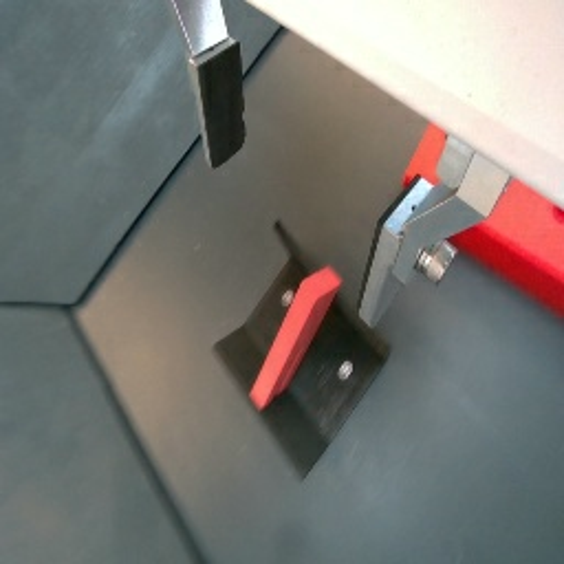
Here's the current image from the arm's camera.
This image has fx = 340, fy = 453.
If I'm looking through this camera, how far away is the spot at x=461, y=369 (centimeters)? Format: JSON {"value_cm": 29.8}
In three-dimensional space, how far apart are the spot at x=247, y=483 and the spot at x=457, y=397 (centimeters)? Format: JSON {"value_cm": 19.8}
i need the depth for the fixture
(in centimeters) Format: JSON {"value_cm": 32.5}
